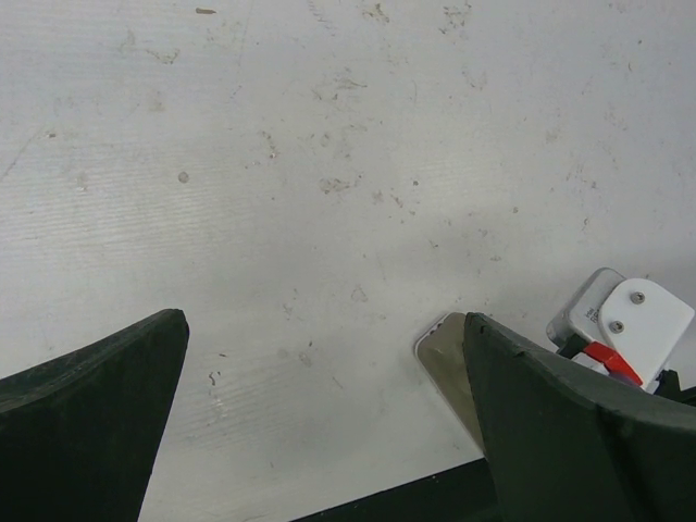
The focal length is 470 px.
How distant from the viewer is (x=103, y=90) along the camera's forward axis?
0.283 metres

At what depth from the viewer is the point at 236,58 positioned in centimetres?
31.2

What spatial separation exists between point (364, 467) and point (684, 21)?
0.518 metres

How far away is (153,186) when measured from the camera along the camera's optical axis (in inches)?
11.49

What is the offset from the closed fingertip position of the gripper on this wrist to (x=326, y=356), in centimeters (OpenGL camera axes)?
(-0.7, -4.8, -18.1)

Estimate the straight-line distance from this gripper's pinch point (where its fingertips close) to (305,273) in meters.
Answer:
0.178

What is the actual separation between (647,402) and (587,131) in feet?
1.326

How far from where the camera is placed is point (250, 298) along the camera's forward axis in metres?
0.312

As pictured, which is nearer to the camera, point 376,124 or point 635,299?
point 635,299

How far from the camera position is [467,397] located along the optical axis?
346 millimetres

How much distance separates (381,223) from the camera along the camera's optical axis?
1.138ft

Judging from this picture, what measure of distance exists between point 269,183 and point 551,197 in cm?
24.3

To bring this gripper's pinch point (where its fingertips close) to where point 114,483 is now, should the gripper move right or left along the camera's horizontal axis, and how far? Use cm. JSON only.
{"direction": "left", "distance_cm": 4.4}

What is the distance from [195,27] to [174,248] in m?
0.143

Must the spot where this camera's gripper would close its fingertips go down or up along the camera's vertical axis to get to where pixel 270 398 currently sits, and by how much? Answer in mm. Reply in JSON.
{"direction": "down", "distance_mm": 74}

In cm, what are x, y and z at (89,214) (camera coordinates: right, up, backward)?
(-15.5, 2.8, -27.9)

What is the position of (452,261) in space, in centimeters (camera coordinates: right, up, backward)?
(8.2, -0.1, -36.8)

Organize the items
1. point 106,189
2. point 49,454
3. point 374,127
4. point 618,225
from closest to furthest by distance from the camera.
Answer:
point 49,454, point 106,189, point 374,127, point 618,225

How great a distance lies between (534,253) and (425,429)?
17.0 centimetres

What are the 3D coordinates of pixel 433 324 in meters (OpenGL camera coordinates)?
(0.065, -0.049, -0.361)

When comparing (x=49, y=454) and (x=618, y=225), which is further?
(x=618, y=225)

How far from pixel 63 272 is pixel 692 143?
56.0cm

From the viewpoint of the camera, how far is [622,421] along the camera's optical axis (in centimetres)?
6.6

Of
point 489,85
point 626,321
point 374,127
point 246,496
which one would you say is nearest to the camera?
point 626,321

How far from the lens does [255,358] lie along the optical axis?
31.3cm

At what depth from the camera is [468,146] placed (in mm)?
375

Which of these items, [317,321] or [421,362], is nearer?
[317,321]
